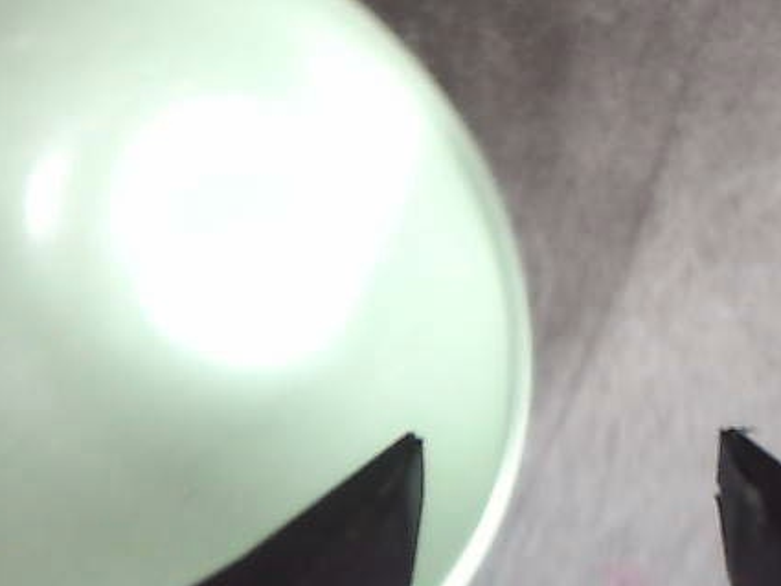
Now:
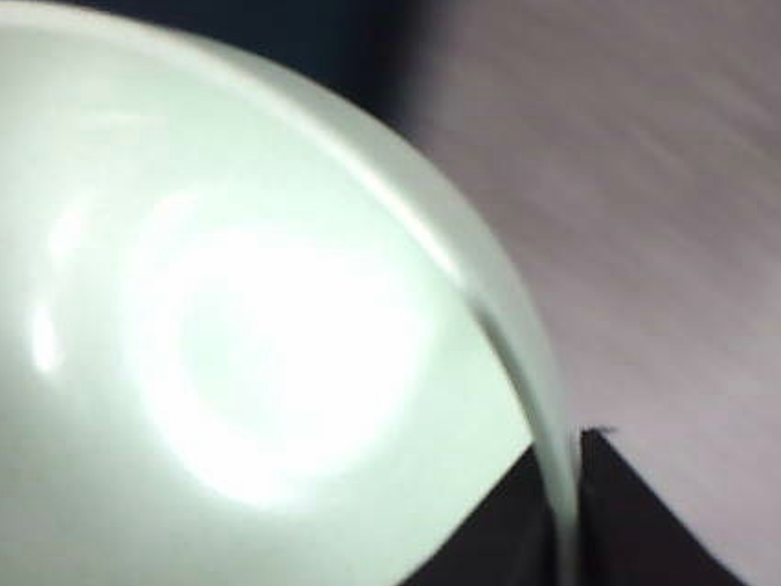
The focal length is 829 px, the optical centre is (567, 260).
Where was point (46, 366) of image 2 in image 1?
moved
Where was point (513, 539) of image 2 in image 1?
on the gripper
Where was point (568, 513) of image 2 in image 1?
on the gripper
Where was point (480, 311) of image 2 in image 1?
moved
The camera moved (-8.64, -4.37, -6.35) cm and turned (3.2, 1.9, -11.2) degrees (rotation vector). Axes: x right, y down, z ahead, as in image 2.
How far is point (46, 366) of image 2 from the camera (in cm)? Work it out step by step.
In image 1: it moved, so can't triangulate
Depth by eye ≈ 14.8 cm
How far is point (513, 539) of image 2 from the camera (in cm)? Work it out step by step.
In image 1: it moves with the camera, so can't triangulate
Depth by eye ≈ 9.1 cm
